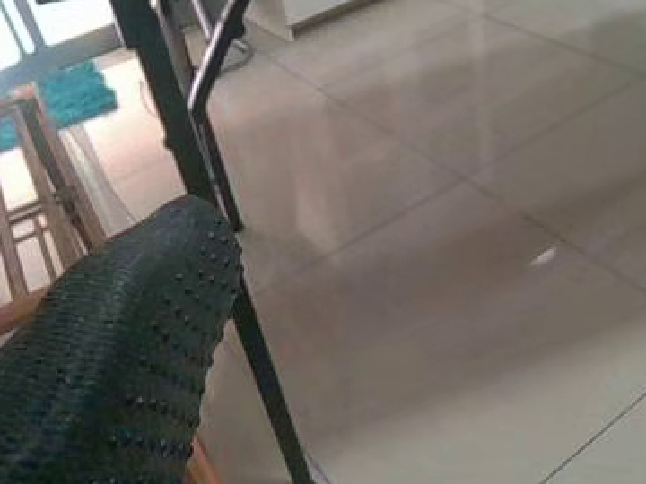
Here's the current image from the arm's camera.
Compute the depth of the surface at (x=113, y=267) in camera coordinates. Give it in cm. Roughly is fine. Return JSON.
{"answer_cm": 8}
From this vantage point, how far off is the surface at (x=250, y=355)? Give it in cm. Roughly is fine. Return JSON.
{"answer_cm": 78}
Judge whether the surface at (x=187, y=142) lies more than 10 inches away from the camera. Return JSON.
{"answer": true}
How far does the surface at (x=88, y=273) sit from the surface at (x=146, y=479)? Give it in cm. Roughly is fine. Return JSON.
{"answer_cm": 2}
